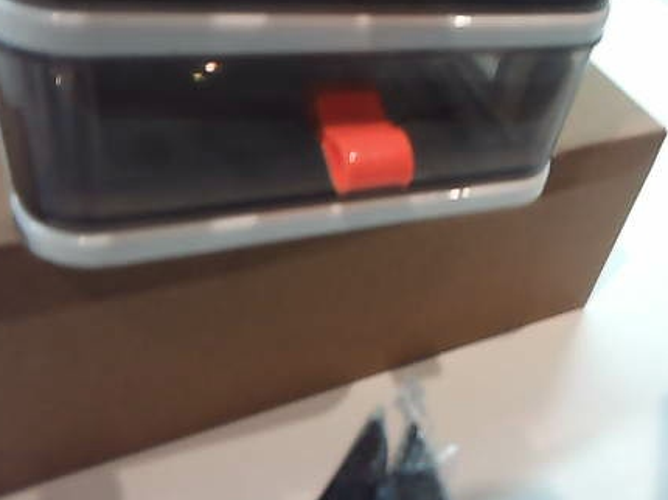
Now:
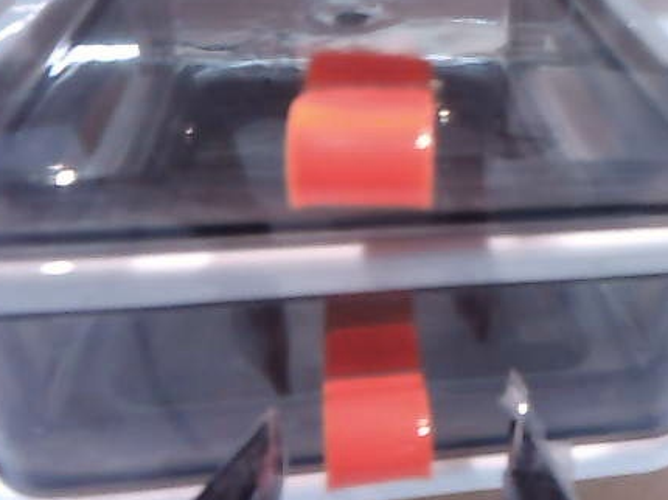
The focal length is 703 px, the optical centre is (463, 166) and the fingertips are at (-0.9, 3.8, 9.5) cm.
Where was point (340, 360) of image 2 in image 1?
[331, 114]
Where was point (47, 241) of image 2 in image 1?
out of view
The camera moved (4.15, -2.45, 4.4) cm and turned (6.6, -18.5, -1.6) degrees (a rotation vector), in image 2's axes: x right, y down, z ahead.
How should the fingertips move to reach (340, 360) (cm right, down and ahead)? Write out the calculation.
Match in image 1: (331, 114)
Lens distortion: small
Without the rotation = (331, 114) rotated by (-6.6, 18.5, 1.6) degrees = (561, 195)
Shift in x = 561 - 340 = 221 px
Pixels from centre = 561 - 463 = 98 px
Depth = (focal length · move right - pixels from centre · move ahead) / shift = (703 · 4.15 - 98 · 4.4) / 221 = (2917.45 - 431.2) / 221 = 2486.25 / 221 = 11.2 cm
Right of the camera = (x - centre x) · depth / focal length = (340 - 463) · 11.2 / 703 = -2.0 cm
Down from the camera = (y - centre y) · depth / focal length = (360 - 166) · 11.2 / 703 = 3.1 cm
From the fingertips = (right, down, depth) - fingertips = (-2.0, 3.1, 11.2) - (-0.9, 3.8, 9.5) = (-1.1, -0.7, 1.7) cm
Would closing now pinch that exact spot? no
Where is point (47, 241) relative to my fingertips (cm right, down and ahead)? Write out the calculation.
Match in image 1: out of view, so can't triangulate
Estimated depth ≈ 9.3 cm
Right of the camera = (x - centre x) · depth / focal length = (47 - 463) · 9.3 / 703 = -5.5 cm
Down from the camera = (y - centre y) · depth / focal length = (241 - 166) · 9.3 / 703 = 1.0 cm
From the fingertips = (right, down, depth) - fingertips = (-5.5, 1.0, 9.3) - (-0.9, 3.8, 9.5) = (-4.6, -2.8, -0.2) cm
Would closing now pinch that exact spot? no
